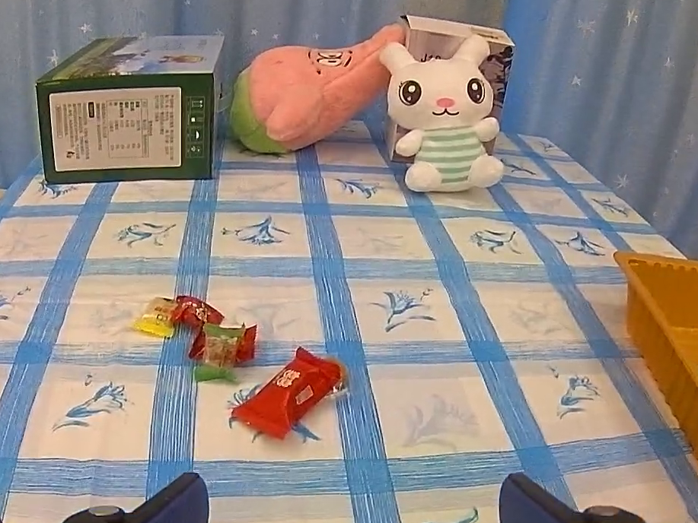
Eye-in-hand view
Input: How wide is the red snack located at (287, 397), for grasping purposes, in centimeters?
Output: About 3.2 centimeters.
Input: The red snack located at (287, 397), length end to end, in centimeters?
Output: About 6.6 centimeters.
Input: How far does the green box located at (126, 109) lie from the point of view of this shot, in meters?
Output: About 0.540 meters.
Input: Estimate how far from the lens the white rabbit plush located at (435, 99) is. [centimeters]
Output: About 58.6 centimeters.
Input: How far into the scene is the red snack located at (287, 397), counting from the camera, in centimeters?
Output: About 34.8 centimeters.
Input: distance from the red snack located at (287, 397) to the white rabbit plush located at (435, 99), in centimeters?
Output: About 40.7 centimeters.
